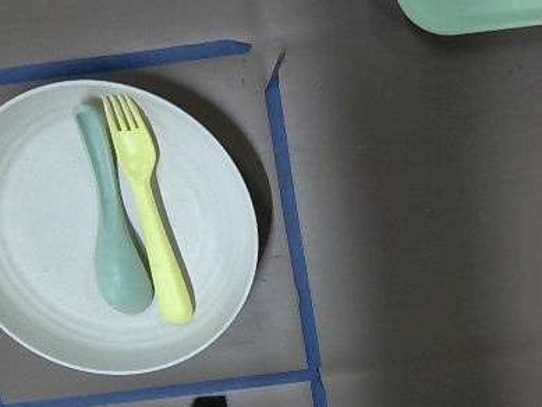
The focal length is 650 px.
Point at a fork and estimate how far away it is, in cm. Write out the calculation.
Position in the image: (130, 134)
Opposite edges: (121, 95), (181, 324)
Apparent size = √((181 - 121)² + (324 - 95)²) = 237 px
True size ≈ 15.8 cm
Distance = focal length × true size / apparent size = 650 × 15.8 / 237 = 43.3 cm
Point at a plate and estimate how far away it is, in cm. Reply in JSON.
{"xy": [22, 204], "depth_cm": 43.3}
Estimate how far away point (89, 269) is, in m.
0.447
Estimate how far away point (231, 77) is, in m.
0.412
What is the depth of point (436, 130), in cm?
42.1
